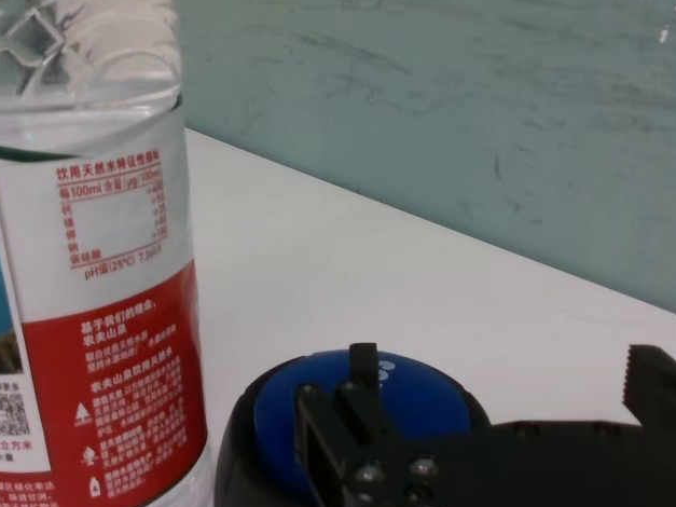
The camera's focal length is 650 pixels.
Q: Check which of pixel column 64, row 101 and the button at column 427, row 411 is farther from the camera.
[A] pixel column 64, row 101 [B] the button at column 427, row 411
A: [B] the button at column 427, row 411
Q: Check which of pixel column 597, row 258 and pixel column 429, row 204 is farther from the camera.
[A] pixel column 597, row 258 [B] pixel column 429, row 204
A: [B] pixel column 429, row 204
Q: Check which of pixel column 450, row 166 and pixel column 314, row 311 is farther from the camera.
[A] pixel column 450, row 166 [B] pixel column 314, row 311
A: [A] pixel column 450, row 166
Q: Check which of pixel column 539, row 168 and pixel column 419, row 145 is farther from the camera.
[A] pixel column 419, row 145 [B] pixel column 539, row 168
A: [A] pixel column 419, row 145
Q: How far from the button at column 427, row 411 is pixel column 539, row 168?
[A] 22cm [B] 34cm
A: [A] 22cm
